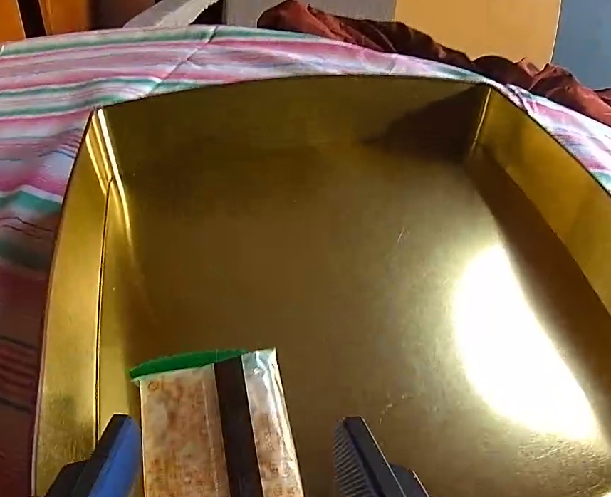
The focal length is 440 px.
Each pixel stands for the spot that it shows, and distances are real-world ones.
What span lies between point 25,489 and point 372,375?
0.15 meters

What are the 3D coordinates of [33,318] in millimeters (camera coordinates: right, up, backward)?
(-131, -31, -179)

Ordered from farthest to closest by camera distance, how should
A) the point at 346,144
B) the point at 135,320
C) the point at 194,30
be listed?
1. the point at 194,30
2. the point at 346,144
3. the point at 135,320

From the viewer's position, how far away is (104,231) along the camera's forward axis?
0.709 ft

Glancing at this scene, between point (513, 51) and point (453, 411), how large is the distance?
0.95m

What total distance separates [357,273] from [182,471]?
0.13 m

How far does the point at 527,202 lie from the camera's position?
0.27 meters

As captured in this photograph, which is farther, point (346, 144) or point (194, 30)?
point (194, 30)

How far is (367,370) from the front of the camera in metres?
0.18

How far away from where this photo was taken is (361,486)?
0.09m

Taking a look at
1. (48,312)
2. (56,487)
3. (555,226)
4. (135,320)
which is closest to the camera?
(56,487)

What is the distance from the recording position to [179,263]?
0.21 metres

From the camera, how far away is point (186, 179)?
260 millimetres

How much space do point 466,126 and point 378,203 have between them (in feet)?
0.39

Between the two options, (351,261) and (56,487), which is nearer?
(56,487)

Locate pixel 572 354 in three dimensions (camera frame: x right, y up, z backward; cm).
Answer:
(14.0, -4.8, -19.1)

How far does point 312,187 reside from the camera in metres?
0.26

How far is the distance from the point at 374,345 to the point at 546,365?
0.295 ft

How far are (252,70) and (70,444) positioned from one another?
0.36 meters

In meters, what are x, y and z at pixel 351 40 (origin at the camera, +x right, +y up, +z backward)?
(0.067, 0.270, -0.521)

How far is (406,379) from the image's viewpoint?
6.91 inches

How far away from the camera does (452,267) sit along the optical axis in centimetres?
22.4

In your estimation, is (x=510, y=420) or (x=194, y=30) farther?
(x=194, y=30)
